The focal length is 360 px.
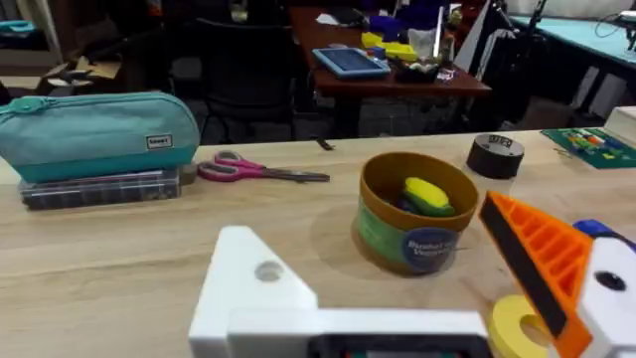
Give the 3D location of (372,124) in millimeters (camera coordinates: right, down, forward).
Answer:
(426, -434, 2712)

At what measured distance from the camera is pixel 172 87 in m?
2.959

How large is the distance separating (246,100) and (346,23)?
0.765 meters

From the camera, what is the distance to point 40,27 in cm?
284.9

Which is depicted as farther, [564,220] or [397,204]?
[564,220]

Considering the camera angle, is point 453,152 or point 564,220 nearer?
point 564,220

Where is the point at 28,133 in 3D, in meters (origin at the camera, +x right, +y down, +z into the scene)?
(-0.365, -0.062, 0.460)

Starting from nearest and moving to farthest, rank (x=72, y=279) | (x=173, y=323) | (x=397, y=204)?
(x=173, y=323), (x=72, y=279), (x=397, y=204)

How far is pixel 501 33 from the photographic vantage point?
2143 millimetres

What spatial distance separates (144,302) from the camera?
376 millimetres

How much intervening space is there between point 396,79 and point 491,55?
4.154 feet

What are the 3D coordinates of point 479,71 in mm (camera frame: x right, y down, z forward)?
(1117, -758, 2462)

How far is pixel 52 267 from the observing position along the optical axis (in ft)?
1.331

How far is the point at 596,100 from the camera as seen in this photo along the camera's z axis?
7.861 feet

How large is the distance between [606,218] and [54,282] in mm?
758

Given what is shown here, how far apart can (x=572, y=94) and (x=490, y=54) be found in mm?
563

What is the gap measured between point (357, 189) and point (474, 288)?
226 mm

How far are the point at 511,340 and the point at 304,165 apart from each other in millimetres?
389

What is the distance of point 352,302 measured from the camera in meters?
0.396

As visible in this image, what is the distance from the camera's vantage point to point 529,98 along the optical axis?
2.159 m

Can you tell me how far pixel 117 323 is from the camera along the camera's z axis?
35.4 cm

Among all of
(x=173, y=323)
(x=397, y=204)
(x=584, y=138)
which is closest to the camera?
(x=173, y=323)

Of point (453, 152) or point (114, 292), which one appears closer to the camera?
point (114, 292)
